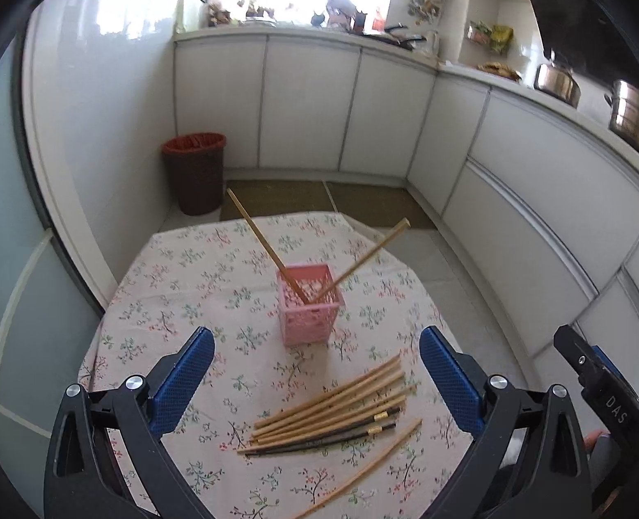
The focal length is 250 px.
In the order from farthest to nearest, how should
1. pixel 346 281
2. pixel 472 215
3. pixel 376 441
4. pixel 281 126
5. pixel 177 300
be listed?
pixel 281 126
pixel 472 215
pixel 346 281
pixel 177 300
pixel 376 441

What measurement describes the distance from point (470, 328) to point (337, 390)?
2.151 ft

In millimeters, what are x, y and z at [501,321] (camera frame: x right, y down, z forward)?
(669, 228, 734)

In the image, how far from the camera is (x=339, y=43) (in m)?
0.772

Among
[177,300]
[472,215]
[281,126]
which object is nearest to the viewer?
[177,300]

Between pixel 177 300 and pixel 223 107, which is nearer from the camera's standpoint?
pixel 177 300

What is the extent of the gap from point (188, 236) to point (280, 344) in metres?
0.309

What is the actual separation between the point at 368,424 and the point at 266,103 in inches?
45.09

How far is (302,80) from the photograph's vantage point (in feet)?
2.891

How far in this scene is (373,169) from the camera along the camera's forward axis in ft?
4.153

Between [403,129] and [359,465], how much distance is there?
131.6cm

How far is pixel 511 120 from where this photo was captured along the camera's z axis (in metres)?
0.576

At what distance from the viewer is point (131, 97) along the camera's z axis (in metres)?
0.483

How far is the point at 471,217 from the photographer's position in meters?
0.865

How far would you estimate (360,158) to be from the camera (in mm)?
1212

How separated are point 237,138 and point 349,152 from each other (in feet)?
1.797

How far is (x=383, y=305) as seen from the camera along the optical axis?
43.5 cm

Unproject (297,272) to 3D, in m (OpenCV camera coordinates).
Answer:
(-0.030, 0.017, 0.344)

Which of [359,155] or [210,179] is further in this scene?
[359,155]

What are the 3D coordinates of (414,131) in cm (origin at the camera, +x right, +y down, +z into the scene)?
(48.7, -65.9, 111.5)

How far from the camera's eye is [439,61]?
3.456 ft

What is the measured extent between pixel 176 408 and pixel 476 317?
0.956 m
